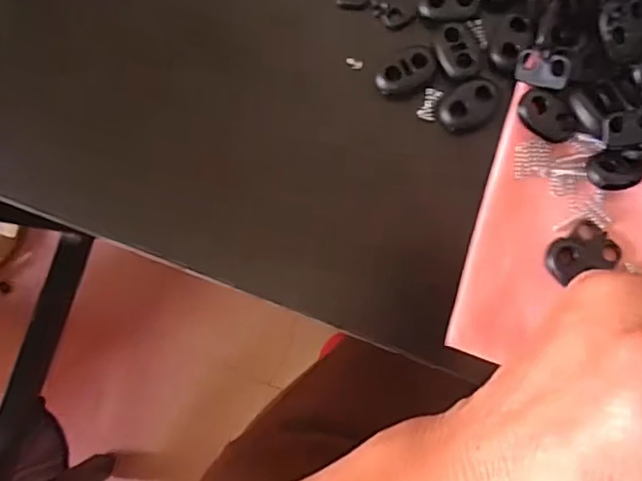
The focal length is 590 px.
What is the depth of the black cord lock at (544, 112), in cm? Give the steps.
Endpoints: (523, 95), (572, 136)
Physical span ≈ 2.2 cm
Apparent span = √((572 - 523)² + (136 - 95)²) = 64 px
Depth = focal length · physical span / apparent span = 590 · 2.2 / 64 = 20.3 cm
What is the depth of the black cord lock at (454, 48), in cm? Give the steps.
Endpoints: (456, 23), (456, 80)
Physical span ≈ 2.0 cm
Apparent span = 80 - 23 = 57 px
Depth = focal length · physical span / apparent span = 590 · 2.0 / 57 = 20.7 cm
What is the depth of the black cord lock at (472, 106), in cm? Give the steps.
Endpoints: (437, 106), (499, 106)
Physical span ≈ 2.1 cm
Apparent span = 499 - 437 = 62 px
Depth = focal length · physical span / apparent span = 590 · 2.1 / 62 = 20.0 cm
